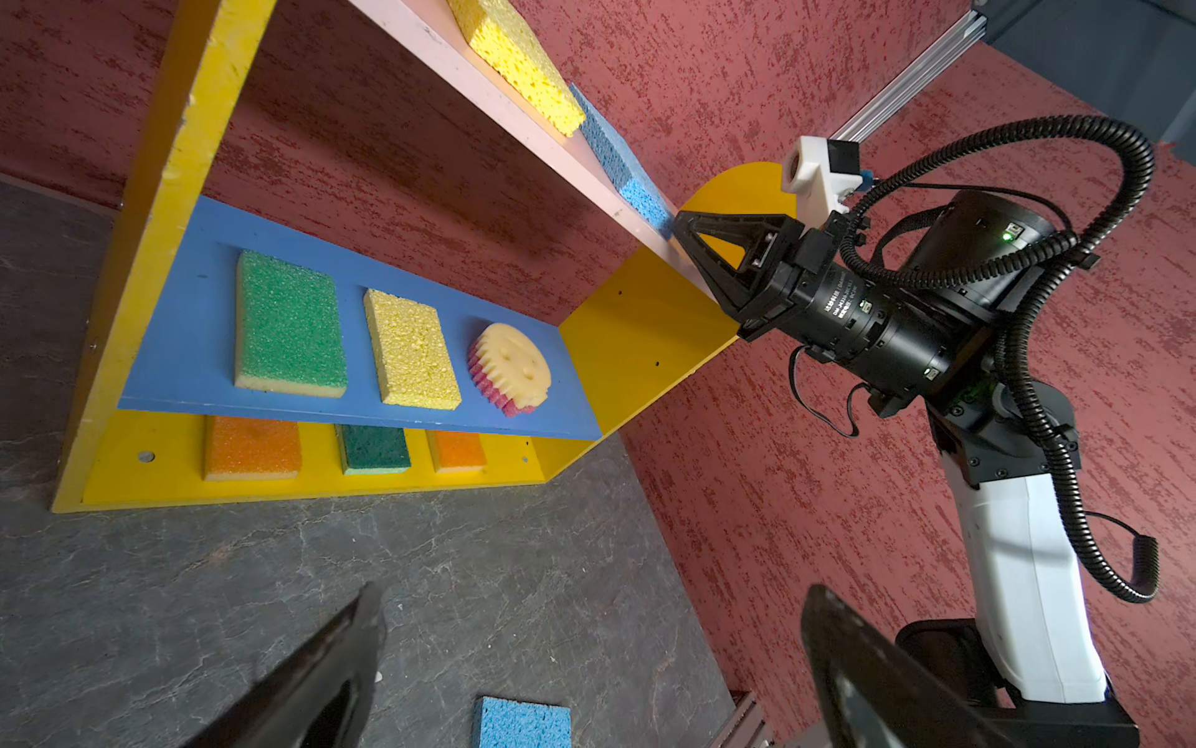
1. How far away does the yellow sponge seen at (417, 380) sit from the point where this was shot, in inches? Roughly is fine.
about 16 inches
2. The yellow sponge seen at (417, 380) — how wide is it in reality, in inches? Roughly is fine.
about 3 inches
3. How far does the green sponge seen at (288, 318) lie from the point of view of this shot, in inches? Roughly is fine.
about 13 inches
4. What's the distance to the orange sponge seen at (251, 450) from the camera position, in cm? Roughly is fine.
about 38 centimetres
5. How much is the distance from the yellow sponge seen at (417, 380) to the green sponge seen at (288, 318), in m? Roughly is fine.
about 0.11 metres
